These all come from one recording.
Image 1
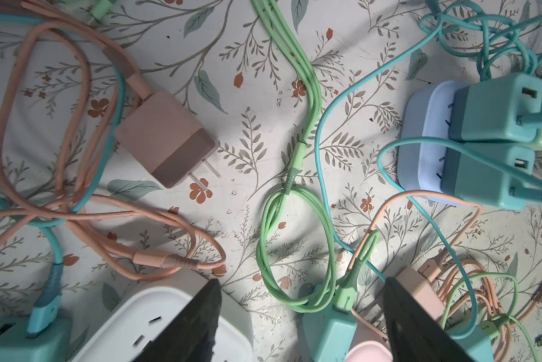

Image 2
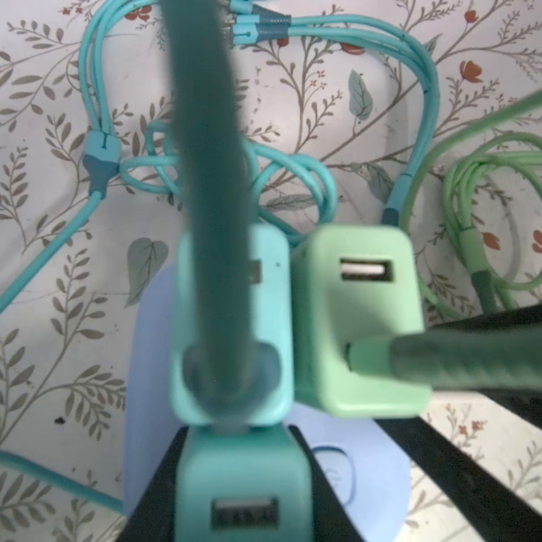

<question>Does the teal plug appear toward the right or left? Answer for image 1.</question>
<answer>right</answer>
